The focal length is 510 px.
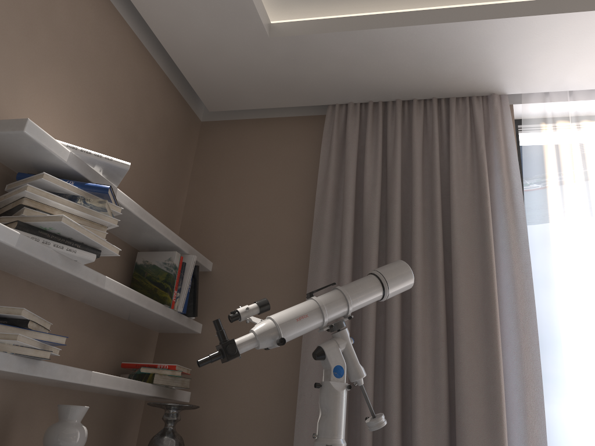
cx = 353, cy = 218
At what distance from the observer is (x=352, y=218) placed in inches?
100

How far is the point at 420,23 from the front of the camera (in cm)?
232

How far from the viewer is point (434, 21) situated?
2.31m

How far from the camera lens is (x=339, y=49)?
2480mm

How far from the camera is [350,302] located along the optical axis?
5.70 ft

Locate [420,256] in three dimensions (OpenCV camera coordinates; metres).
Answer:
(0.31, 0.18, 2.37)

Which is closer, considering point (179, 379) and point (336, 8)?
point (179, 379)

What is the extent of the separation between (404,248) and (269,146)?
104 cm

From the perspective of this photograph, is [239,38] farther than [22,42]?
Yes

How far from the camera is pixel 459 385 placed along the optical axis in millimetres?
2069

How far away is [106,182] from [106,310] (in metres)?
0.63

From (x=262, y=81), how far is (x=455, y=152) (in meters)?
1.09

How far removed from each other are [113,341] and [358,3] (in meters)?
1.92

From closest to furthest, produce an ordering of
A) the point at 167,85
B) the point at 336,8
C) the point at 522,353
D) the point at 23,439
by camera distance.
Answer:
the point at 23,439
the point at 522,353
the point at 336,8
the point at 167,85

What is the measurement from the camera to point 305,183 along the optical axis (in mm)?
2819

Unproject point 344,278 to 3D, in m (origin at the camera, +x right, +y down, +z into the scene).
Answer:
(-0.04, 0.28, 2.39)

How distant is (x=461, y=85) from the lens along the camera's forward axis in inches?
106

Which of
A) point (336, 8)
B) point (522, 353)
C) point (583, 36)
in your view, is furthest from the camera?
point (336, 8)

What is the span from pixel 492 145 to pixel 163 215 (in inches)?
69.0

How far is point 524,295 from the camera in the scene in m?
2.26

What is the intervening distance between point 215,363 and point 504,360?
1.36 meters

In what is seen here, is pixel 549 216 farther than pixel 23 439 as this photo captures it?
Yes

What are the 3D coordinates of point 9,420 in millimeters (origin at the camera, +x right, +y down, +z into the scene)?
(-1147, 676, 1703)
